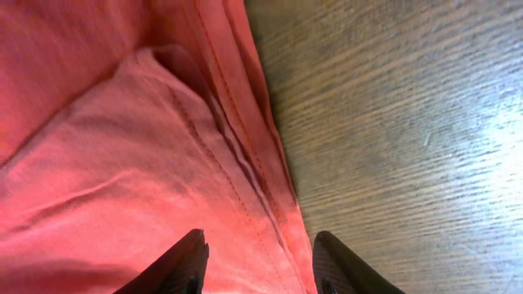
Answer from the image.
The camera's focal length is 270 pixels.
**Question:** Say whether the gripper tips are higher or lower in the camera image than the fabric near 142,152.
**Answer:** lower

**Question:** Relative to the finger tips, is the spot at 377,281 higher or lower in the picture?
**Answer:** lower

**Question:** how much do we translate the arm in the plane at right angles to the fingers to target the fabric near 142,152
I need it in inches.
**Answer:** left by 2.2 inches and up by 0.7 inches

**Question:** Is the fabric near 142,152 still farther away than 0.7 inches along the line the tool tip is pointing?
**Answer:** yes

